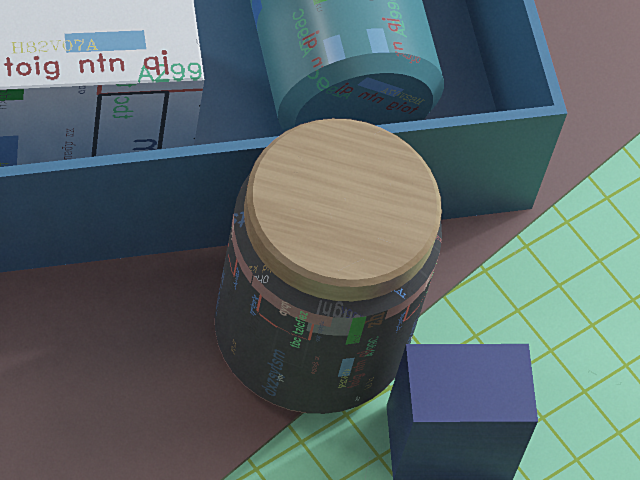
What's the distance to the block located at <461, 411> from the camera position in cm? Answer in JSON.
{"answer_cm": 105.2}
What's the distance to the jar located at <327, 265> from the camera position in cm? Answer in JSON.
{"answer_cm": 101.2}
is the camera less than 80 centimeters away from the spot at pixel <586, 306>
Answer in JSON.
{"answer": false}
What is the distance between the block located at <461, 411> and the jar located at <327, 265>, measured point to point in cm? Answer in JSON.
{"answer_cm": 8.6}
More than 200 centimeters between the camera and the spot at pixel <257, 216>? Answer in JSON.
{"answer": false}
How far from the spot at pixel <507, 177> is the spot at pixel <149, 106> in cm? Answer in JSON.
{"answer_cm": 15.4}
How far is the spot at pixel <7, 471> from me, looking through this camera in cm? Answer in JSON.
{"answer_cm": 107.1}
